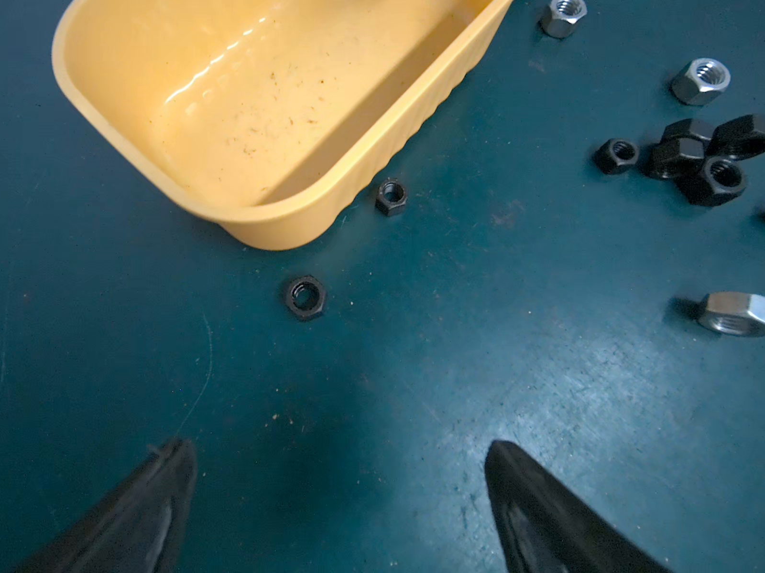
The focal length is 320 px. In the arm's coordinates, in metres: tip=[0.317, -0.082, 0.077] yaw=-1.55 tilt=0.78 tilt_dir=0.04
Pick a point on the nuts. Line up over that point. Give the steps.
Nuts: at (701, 158)
Where the gripper would land: (343, 430)
Offset right in the image: about 0.199 m
Offset up in the image: about 0.129 m
Image right, in the arm's axes = (cos(yaw), sin(yaw)) = (cos(-1.55), sin(-1.55)) = (0.021, -1.000)
Image up, in the arm's axes = (-sin(yaw), cos(yaw)) = (1.000, 0.021)
Move = offset right * image right + offset up * image up = 0.199 * (0.021, -1.000) + 0.129 * (1.000, 0.021) = (0.133, -0.196) m
Goal = tip + move = (0.317, -0.082) + (0.133, -0.196) = (0.450, -0.278) m
Length of the move = sqrt(0.133^2 + (-0.196)^2) = 0.237 m
Lined up before moving (within 0.02 m)? 0.237 >= 0.02, so no
